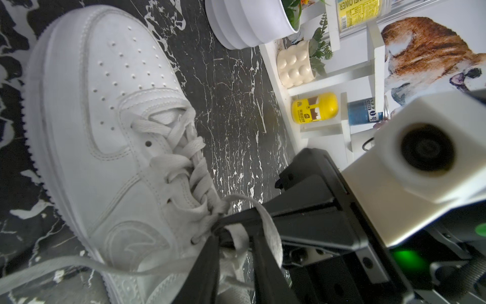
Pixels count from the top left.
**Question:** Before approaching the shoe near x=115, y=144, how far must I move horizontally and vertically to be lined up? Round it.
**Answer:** left: 8 cm, then up: 4 cm

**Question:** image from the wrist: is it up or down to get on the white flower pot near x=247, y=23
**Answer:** up

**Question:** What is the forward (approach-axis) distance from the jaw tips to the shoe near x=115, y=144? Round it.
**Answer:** 3 cm

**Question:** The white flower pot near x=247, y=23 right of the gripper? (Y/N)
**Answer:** Y

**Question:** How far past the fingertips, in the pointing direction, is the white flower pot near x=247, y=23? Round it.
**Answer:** 22 cm

